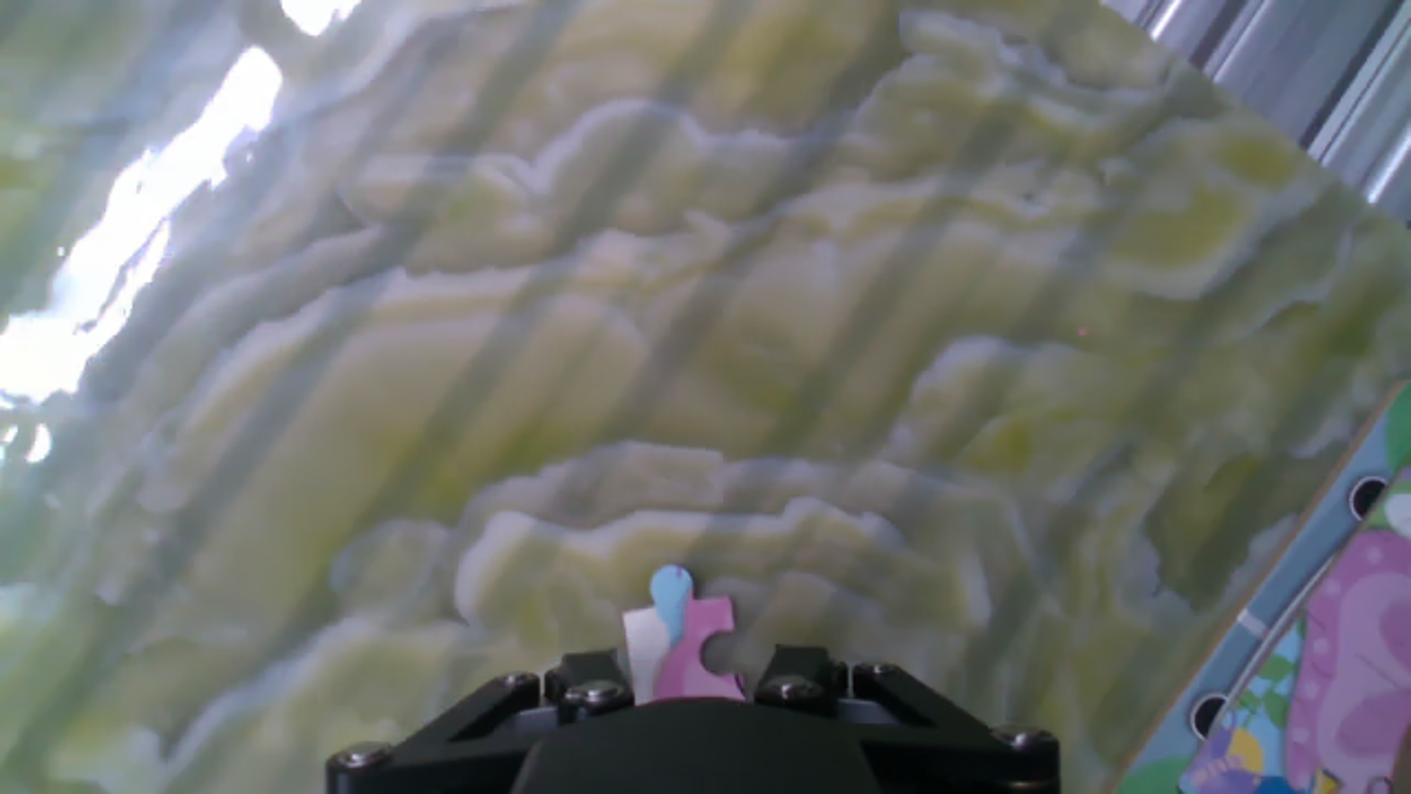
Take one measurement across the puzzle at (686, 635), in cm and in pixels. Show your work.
Physical span: about 3.0 cm
Endpoints: (626, 643), (733, 629)
Span in the image = sqrt((733 - 626)^2 + (643 - 629)^2) = 108 px
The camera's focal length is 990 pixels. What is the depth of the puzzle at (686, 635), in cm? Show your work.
Distance = focal length * physical span / span in the image = 990 * 3.0 / 108 = 27.5 cm
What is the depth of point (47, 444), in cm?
26.8
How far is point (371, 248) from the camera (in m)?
0.274
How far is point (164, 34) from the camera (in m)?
0.271
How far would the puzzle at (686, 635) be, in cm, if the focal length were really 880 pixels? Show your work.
Distance = focal length * physical span / span in the image = 880 * 3.0 / 108 = 24.4 cm
